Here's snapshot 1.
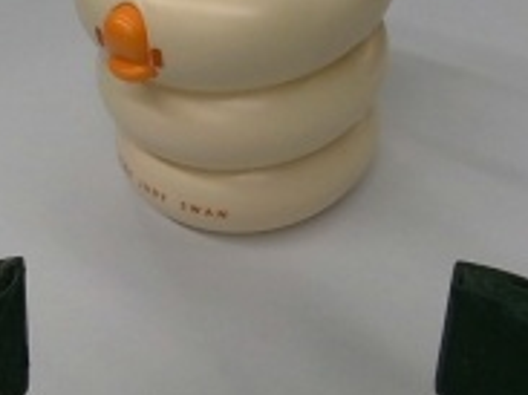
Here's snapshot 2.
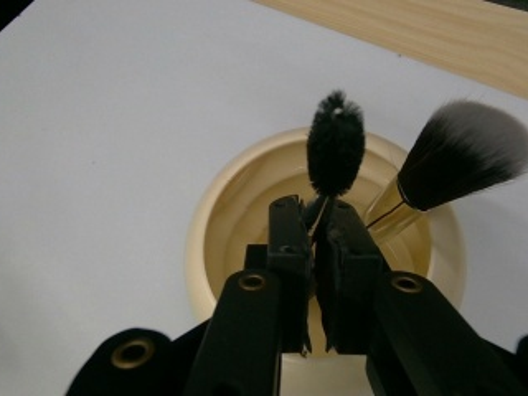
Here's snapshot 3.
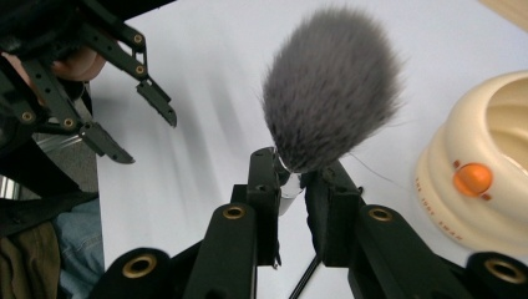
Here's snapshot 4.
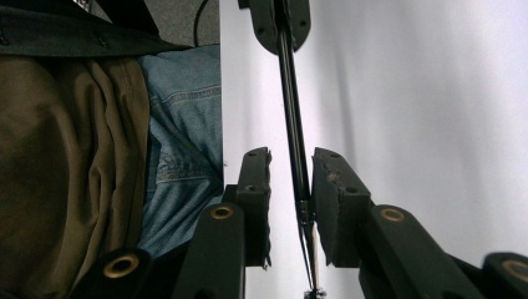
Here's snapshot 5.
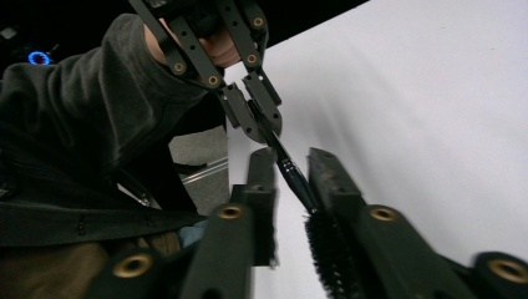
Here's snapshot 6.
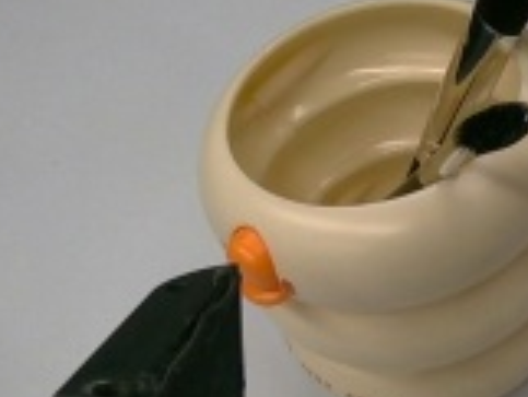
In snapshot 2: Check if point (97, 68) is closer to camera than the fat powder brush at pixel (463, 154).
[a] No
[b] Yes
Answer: [a] No
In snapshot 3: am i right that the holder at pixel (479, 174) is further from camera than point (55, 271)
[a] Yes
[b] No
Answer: [b] No
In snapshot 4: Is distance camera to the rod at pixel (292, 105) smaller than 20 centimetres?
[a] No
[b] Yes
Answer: [b] Yes
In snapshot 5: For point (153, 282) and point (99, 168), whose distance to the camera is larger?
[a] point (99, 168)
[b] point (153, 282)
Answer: [a] point (99, 168)
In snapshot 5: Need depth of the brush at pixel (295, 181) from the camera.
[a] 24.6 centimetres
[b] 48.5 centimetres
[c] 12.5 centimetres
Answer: [c] 12.5 centimetres
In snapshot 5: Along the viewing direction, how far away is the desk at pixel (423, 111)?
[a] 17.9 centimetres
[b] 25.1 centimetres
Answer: [b] 25.1 centimetres
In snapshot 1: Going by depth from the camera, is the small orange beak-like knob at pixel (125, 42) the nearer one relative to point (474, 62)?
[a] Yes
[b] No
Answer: [a] Yes
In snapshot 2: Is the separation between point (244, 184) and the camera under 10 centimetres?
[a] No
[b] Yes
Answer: [a] No
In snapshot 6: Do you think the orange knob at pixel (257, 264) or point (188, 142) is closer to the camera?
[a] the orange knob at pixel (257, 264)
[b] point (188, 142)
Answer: [a] the orange knob at pixel (257, 264)
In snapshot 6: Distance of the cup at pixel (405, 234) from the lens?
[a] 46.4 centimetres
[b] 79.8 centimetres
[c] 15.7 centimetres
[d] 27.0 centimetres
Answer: [c] 15.7 centimetres
